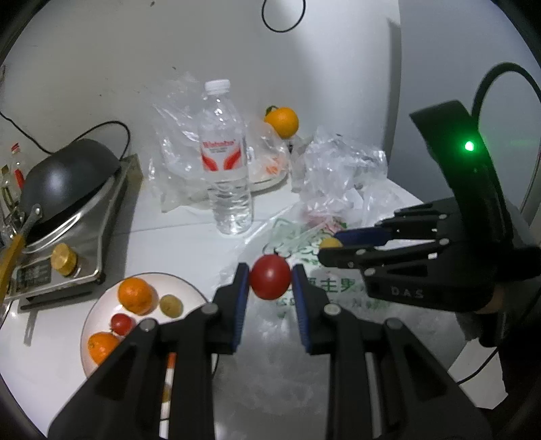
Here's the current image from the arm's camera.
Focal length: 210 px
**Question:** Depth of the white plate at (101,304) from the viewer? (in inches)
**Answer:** 7

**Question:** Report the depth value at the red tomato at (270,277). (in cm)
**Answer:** 11

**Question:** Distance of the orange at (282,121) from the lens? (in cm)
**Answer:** 51

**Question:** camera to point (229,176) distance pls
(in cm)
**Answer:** 27

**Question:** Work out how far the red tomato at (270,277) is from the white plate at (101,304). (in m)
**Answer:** 0.23

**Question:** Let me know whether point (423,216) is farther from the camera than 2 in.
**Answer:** yep

